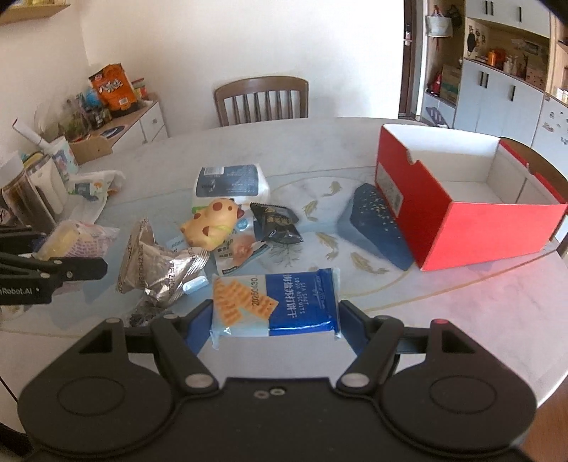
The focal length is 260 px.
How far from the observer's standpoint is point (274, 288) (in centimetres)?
14.1

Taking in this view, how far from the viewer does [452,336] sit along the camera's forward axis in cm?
7.0

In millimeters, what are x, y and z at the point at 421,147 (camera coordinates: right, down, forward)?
(246, -162, 383)

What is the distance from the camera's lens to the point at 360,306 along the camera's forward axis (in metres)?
0.271

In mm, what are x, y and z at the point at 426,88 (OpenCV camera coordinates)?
(1724, -1796, 2335)

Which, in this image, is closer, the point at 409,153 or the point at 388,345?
the point at 388,345

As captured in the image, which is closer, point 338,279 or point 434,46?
point 338,279

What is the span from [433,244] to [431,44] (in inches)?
124.98

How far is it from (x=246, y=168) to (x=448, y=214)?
0.269 meters

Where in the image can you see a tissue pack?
[229, 182]

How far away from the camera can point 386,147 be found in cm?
35.9

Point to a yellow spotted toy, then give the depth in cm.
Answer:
(209,227), 29.8 cm

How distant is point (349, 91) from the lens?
3.903ft

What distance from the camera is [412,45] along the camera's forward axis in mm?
2126

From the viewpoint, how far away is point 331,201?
40.3 cm

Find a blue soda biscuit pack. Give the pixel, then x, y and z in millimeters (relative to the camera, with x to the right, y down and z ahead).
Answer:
[277, 302], at (0, 31, 135)

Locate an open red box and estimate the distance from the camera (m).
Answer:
[458,216], 0.227 m

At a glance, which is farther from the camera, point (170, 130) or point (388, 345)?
point (170, 130)

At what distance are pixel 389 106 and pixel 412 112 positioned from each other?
193.6cm

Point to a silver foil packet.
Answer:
(156, 273)

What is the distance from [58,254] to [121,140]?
2.539 ft

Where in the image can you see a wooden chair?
[262,86]

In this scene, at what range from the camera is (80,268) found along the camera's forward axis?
0.162m
